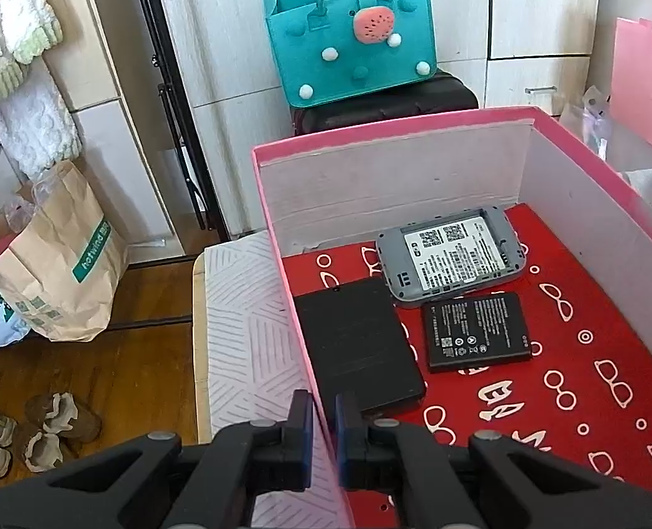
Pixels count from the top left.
Which of the point at x=266, y=304 or the point at x=376, y=346 is the shorter distance from the camera?
A. the point at x=376, y=346 B. the point at x=266, y=304

A.

Estimate depth: the point at x=173, y=120.
A. 109.4 cm B. 61.4 cm

A.

Camera distance of the point at x=410, y=141?
A. 30.2 cm B. 57.8 cm

A.

How far is the point at x=212, y=377 from where the picture was taken?
A. 28.7 cm B. 52.3 cm C. 15.8 cm D. 95.2 cm

A.

How far are the point at x=266, y=304 and the point at x=435, y=79 from each other?
A. 75.3 cm B. 106.4 cm

A.

Which is nearest the camera out of the point at x=435, y=79 and the point at x=244, y=144?
A. the point at x=435, y=79 B. the point at x=244, y=144

A.

Determine the distance from the point at x=376, y=346 to the point at x=244, y=144.
A. 185.7 cm B. 89.2 cm C. 42.8 cm D. 386.7 cm

B.

